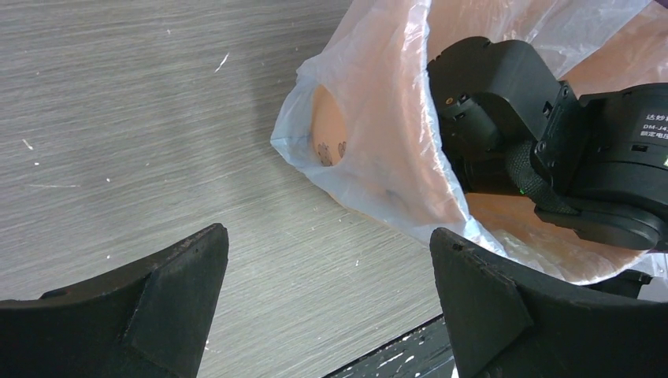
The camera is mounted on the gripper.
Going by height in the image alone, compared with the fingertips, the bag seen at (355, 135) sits higher.
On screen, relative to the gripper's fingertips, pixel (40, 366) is lower.
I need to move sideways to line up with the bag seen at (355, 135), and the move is 0.016 meters right.
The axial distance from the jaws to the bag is 0.075 meters.
